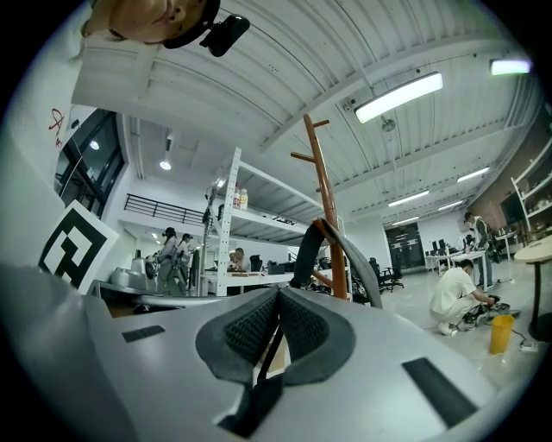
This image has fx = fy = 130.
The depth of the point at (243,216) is 0.84 metres.
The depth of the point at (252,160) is 2.08 metres.
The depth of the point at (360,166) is 2.30 metres.
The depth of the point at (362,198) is 3.44 metres.
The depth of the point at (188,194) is 4.59 metres.
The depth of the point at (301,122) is 1.36 metres.
